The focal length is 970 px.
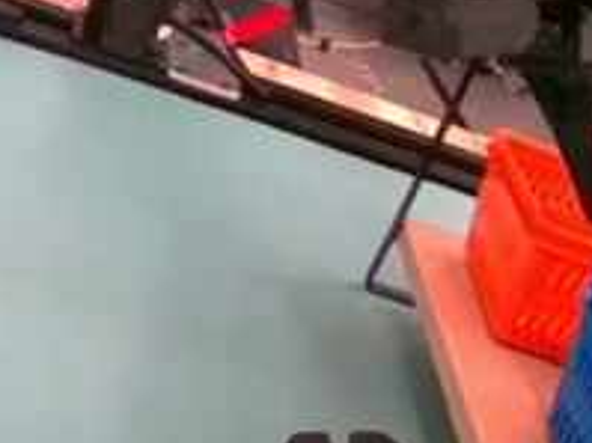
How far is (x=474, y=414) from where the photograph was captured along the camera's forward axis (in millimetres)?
372

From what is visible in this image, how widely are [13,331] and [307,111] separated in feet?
1.157

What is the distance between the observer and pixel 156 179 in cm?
53.8

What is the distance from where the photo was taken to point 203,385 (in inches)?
15.56

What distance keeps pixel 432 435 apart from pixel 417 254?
9.8 cm

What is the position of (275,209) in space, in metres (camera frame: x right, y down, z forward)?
(-0.012, -0.006, 0.563)

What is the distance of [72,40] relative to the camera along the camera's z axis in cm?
63.1

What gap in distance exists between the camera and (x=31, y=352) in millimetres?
370

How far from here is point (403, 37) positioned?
0.353 metres

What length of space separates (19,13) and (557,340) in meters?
0.400

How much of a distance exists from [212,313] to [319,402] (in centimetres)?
6.6

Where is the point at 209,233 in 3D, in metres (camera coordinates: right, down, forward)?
(-0.045, 0.007, 0.508)

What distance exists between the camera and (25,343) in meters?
0.374

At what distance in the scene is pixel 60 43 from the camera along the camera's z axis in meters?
0.626

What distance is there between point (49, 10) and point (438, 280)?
1.077 feet

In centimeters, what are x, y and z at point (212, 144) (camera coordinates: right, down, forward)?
(-5.2, -4.6, 61.0)

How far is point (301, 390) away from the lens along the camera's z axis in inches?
16.46
